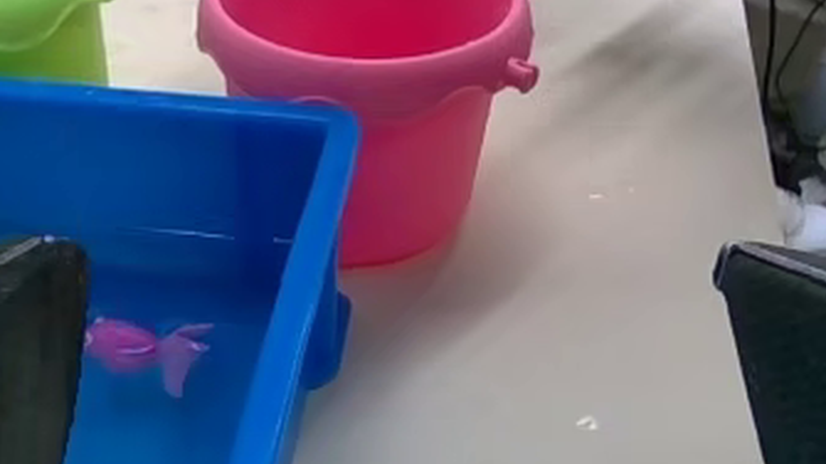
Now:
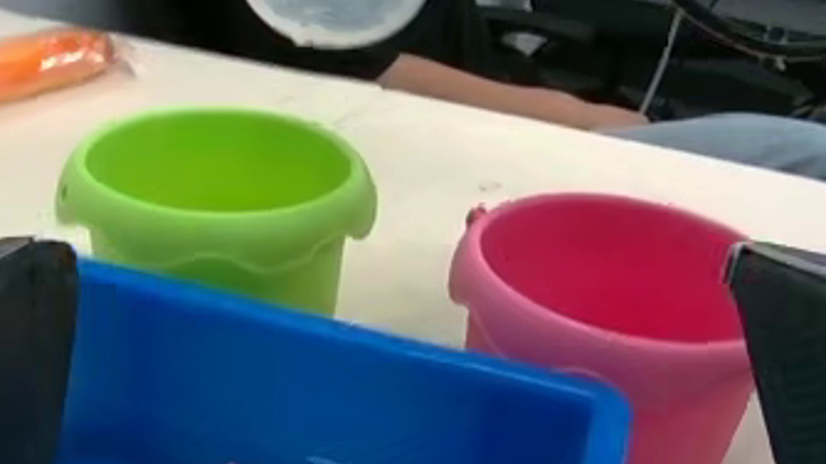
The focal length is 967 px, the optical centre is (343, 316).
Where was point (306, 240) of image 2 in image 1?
[51, 10]
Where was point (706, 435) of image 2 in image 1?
[446, 141]
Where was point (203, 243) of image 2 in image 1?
out of view
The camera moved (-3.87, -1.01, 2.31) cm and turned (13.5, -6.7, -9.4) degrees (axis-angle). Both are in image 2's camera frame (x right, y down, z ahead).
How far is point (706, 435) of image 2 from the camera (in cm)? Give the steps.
In image 1: (446, 141)
Lens distortion: small
With the camera's turn undone = (446, 141) rotated by (-13.5, 6.7, 9.4) degrees = (569, 397)
Disparity in x = 569 - 706 = -137 px
Pixels from centre = 569 - 343 = 226 px
Depth = (focal length * move right - pixels from centre * move ahead) / disparity = (967 * (-3.87) - 226 * 2.31) / (-137) = (-3742.29 - 522.06) / (-137) = -4264.35 / (-137) = 31.1 cm
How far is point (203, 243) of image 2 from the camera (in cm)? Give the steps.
In image 1: out of view, so can't triangulate
Depth ~ 31.9 cm
